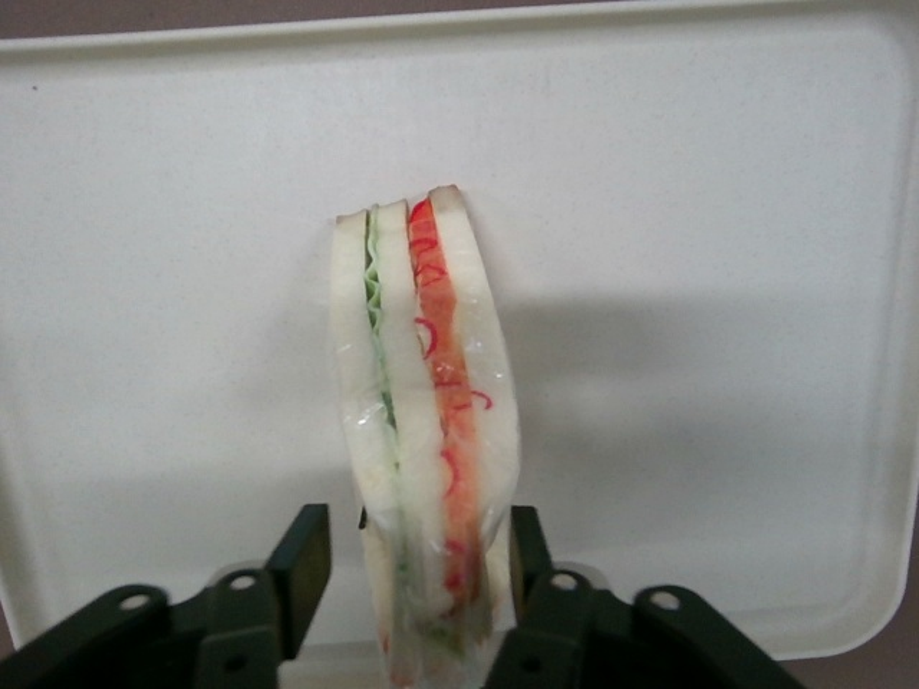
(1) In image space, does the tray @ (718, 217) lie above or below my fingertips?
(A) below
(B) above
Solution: (B) above
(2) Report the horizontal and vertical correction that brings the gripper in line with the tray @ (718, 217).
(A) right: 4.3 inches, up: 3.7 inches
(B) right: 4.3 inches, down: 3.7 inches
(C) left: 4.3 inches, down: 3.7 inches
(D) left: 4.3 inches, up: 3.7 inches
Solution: (A) right: 4.3 inches, up: 3.7 inches
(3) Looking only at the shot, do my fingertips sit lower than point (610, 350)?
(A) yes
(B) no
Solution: (A) yes
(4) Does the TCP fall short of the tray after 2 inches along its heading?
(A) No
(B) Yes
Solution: (B) Yes
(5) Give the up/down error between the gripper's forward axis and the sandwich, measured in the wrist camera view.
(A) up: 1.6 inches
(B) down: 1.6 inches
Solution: (A) up: 1.6 inches
